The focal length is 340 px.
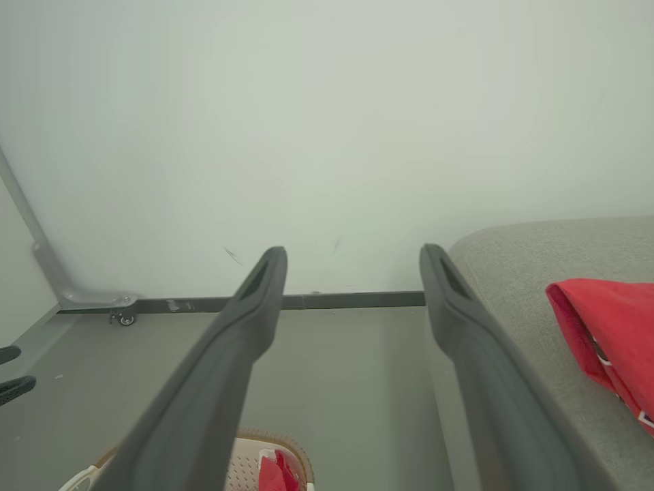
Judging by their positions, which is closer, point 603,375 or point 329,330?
point 603,375

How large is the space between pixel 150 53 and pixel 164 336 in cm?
64.9

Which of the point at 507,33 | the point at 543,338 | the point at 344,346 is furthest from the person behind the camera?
the point at 344,346

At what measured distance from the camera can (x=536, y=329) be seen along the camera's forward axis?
1.017 feet

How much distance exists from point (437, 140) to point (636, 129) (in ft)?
1.21

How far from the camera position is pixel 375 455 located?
1.856 ft

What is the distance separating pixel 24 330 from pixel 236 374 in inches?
41.50

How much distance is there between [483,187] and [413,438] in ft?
1.71

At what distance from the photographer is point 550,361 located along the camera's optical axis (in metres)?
0.28

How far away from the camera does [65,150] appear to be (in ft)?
2.58

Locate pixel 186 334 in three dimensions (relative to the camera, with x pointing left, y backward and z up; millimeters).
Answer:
(369, -885, -235)

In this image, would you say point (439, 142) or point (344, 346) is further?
point (344, 346)

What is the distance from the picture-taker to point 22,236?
850mm

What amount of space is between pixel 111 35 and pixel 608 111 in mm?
938

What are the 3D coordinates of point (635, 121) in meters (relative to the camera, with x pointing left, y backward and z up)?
(-0.574, -0.609, 0.232)

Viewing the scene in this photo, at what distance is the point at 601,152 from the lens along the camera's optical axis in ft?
2.12

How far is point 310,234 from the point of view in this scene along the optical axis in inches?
32.09

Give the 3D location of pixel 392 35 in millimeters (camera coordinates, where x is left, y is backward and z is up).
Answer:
(-114, -604, 362)

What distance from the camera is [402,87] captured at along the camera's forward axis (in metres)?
0.64

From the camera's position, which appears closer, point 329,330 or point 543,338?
point 543,338

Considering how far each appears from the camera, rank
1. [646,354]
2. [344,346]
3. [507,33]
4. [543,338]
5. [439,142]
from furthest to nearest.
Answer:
1. [344,346]
2. [439,142]
3. [507,33]
4. [543,338]
5. [646,354]

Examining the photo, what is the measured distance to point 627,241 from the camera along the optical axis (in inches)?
15.33

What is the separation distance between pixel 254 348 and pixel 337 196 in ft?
2.27
